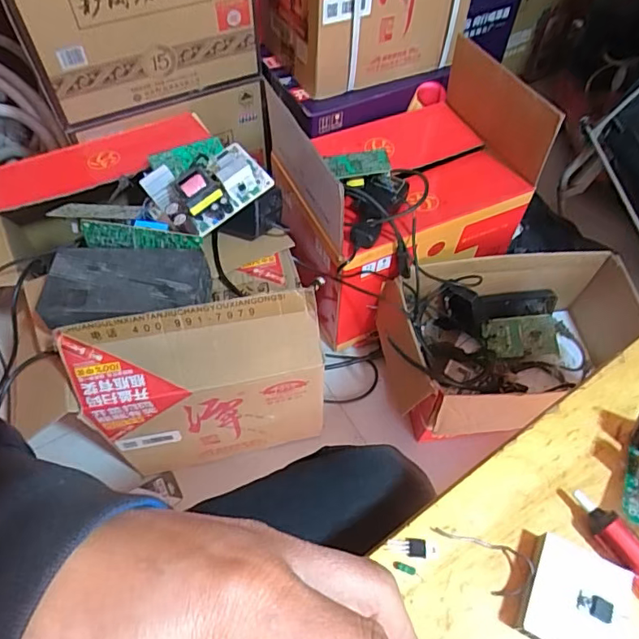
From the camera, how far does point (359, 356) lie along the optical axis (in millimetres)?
1010

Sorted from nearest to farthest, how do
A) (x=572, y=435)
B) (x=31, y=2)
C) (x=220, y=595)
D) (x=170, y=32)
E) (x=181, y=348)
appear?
(x=220, y=595)
(x=572, y=435)
(x=181, y=348)
(x=31, y=2)
(x=170, y=32)

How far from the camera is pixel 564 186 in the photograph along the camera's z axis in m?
1.137

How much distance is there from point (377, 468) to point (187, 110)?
2.794 feet

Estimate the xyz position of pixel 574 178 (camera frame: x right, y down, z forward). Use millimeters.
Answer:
(565, -314, 1119)

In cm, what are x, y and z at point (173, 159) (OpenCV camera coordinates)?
(-24.3, -26.6, 84.0)

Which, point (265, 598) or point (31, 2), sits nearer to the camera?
point (265, 598)

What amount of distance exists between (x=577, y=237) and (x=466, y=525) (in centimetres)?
98.9

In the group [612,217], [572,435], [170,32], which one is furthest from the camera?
[612,217]

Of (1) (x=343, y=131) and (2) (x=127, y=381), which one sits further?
(1) (x=343, y=131)

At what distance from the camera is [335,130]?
0.960m

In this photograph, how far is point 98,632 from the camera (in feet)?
0.468

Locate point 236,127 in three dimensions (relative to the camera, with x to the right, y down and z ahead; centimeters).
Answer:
(-17.5, -40.6, 107.0)

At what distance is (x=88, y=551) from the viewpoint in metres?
0.155

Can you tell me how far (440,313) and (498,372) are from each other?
0.497 ft

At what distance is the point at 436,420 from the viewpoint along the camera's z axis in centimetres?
78.5

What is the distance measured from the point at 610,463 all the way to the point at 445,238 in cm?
58.5

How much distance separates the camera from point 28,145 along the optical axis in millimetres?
1192

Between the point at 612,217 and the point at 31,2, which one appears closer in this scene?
the point at 31,2

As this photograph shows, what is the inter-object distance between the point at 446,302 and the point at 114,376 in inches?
23.24

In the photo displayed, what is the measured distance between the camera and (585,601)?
268 millimetres

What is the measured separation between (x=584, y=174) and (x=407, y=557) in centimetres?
107.5

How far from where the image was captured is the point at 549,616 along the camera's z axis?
26.6 centimetres
